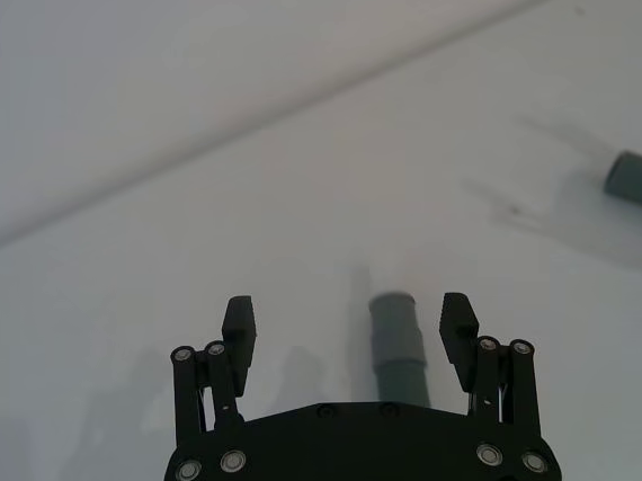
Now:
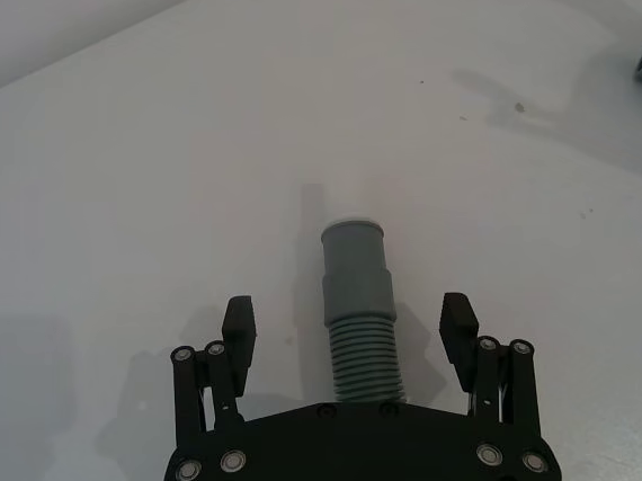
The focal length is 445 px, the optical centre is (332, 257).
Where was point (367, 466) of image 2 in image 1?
on the gripper
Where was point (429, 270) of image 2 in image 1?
hidden
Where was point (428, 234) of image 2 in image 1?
hidden
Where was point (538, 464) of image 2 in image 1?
on the gripper
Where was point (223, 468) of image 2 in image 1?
on the gripper
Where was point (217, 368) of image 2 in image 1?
on the gripper
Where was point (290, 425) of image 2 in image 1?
on the gripper
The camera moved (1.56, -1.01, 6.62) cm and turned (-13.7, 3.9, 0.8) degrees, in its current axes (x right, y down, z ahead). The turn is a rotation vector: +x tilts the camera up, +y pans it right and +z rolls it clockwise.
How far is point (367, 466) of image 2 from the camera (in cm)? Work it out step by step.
Same point in image 1: it moves with the camera, so can't triangulate
Depth ≈ 9.3 cm
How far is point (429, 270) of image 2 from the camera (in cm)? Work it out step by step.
Same point in image 1: hidden, so can't triangulate
Depth ≈ 19.3 cm
